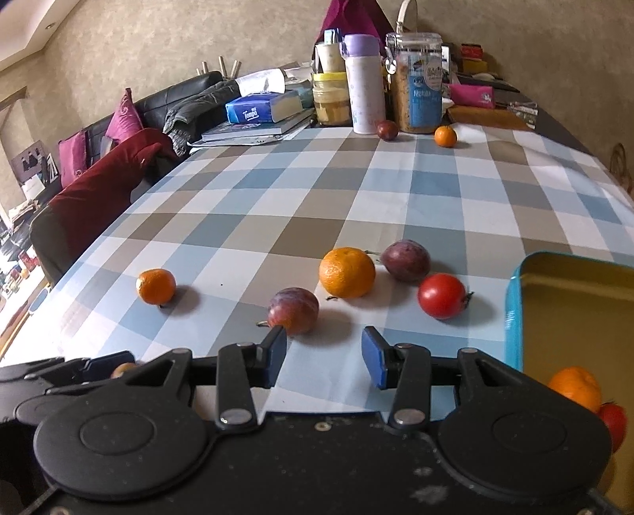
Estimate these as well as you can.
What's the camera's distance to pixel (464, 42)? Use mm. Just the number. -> 1085
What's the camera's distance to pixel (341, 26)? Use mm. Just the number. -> 730
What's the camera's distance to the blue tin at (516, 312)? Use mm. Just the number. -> 165
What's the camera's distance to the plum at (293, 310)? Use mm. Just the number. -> 201
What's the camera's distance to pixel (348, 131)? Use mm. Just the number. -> 542
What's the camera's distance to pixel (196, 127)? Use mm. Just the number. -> 788
